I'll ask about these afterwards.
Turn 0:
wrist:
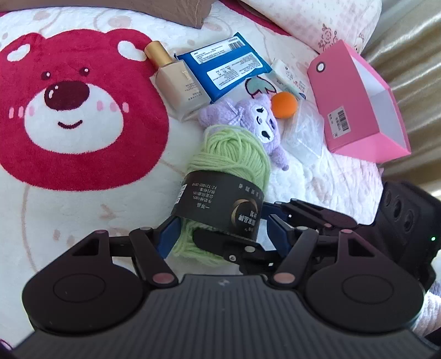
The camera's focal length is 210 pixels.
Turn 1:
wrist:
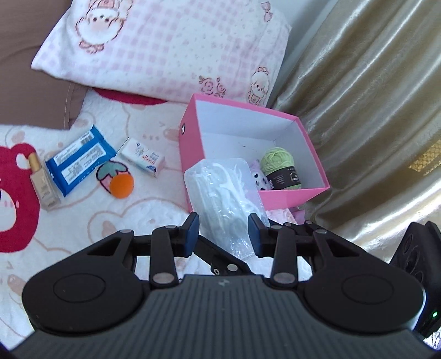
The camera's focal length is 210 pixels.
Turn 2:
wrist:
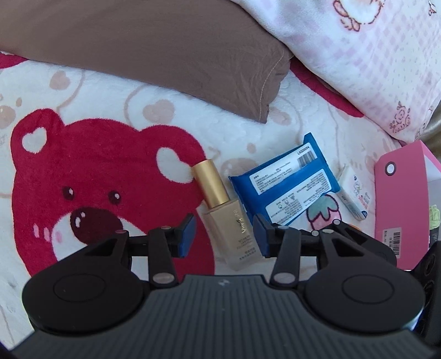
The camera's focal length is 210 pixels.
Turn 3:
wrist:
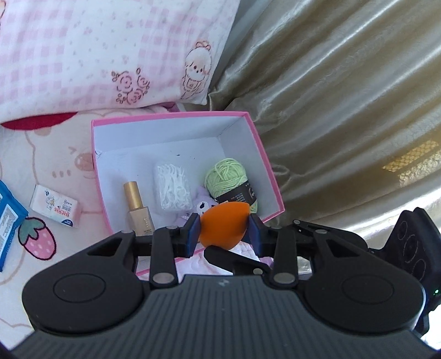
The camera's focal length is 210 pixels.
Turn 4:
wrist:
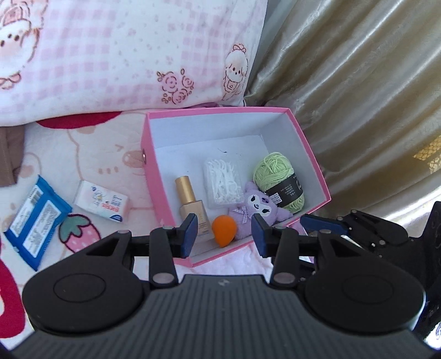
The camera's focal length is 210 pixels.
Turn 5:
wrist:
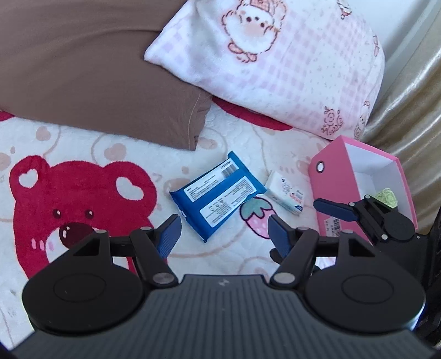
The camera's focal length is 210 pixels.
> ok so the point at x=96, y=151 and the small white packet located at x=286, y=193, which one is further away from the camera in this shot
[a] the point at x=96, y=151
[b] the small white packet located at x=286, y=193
[b]
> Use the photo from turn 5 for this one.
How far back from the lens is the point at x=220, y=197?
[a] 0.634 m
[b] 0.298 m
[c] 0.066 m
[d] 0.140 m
[b]
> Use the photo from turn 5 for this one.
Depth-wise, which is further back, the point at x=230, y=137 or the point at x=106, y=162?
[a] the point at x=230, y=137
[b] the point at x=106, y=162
[a]
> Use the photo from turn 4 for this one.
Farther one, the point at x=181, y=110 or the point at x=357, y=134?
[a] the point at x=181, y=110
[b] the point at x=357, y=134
[b]
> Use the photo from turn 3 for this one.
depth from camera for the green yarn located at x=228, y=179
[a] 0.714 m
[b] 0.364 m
[b]
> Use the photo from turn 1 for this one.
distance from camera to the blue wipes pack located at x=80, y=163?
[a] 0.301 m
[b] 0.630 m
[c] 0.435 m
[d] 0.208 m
[a]
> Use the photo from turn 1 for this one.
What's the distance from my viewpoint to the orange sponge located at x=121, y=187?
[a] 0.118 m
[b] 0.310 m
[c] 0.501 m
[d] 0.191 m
[b]
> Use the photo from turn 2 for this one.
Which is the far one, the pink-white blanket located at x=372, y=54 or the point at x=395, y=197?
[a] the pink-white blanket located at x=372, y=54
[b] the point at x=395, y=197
[b]
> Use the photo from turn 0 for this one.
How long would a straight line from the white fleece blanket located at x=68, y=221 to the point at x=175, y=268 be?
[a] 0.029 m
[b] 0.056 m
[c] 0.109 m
[c]
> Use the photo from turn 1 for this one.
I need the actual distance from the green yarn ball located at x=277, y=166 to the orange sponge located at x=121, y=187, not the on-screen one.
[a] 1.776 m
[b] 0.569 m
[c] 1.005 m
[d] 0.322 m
[d]
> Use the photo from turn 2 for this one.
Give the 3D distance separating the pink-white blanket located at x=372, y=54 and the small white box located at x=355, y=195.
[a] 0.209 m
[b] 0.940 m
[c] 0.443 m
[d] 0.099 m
[a]
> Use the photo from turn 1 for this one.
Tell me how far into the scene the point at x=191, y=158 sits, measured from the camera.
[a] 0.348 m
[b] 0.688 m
[a]
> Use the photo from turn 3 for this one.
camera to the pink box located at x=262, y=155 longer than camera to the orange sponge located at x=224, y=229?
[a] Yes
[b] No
[a]
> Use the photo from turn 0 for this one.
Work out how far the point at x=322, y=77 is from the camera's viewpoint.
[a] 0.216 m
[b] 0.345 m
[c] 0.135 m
[b]
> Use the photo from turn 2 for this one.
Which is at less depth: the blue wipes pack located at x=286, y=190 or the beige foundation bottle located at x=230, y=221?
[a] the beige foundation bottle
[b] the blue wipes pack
[a]
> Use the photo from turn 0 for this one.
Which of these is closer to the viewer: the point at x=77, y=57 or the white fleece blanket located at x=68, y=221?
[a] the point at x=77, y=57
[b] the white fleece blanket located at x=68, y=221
[b]
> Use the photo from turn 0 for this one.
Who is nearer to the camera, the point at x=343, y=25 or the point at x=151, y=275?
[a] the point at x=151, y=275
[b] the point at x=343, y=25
[a]
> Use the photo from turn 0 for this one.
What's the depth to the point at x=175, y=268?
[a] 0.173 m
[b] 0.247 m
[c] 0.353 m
[a]
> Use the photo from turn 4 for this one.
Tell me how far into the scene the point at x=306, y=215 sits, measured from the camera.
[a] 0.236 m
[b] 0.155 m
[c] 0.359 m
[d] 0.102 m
[a]
